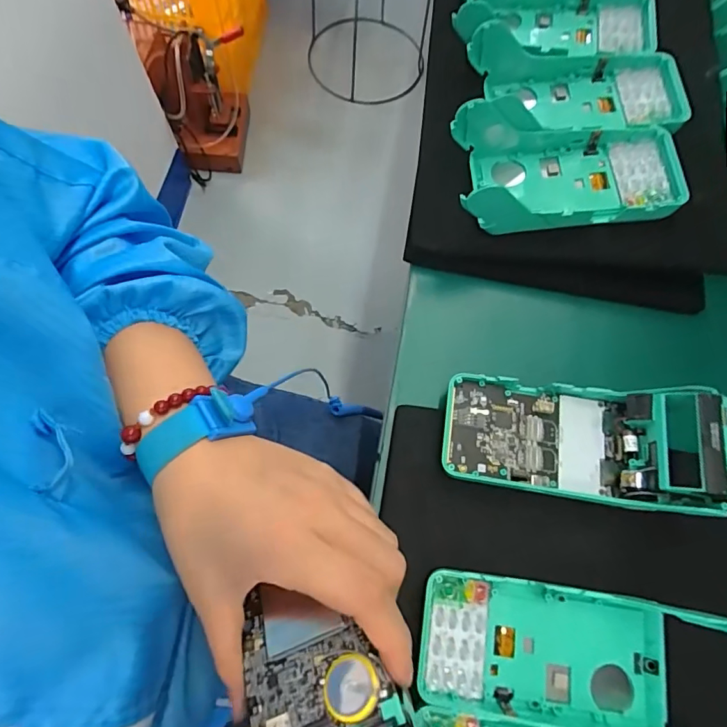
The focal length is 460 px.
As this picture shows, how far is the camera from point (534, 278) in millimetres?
380

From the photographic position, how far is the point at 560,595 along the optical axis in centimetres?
29.8

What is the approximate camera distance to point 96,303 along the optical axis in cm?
26.1

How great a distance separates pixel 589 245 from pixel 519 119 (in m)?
0.11

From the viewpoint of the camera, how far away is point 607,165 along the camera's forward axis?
370mm

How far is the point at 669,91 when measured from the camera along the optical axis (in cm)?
38.2

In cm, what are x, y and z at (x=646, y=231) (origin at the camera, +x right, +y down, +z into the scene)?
(22.0, -10.2, 35.9)

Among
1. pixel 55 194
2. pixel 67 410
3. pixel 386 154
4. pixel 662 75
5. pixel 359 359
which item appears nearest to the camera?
pixel 67 410

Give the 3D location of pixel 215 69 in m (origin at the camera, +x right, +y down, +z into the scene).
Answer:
(-0.360, -0.718, 1.128)

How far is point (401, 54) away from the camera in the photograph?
4.900 feet

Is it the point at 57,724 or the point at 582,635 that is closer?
the point at 57,724

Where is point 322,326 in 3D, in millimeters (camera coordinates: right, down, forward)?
(-101, -93, 1143)

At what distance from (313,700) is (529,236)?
0.33 meters

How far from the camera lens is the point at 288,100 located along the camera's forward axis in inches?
53.52

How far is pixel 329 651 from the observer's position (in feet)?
0.70

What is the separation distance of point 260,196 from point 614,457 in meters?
1.19

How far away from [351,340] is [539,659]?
0.89m

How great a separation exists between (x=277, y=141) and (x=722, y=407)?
4.570ft

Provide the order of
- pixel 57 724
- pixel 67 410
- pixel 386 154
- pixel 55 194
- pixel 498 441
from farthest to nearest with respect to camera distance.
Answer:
pixel 386 154, pixel 498 441, pixel 55 194, pixel 67 410, pixel 57 724

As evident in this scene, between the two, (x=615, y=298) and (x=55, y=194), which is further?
(x=615, y=298)

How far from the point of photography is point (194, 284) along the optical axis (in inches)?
11.30

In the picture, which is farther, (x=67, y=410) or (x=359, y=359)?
(x=359, y=359)
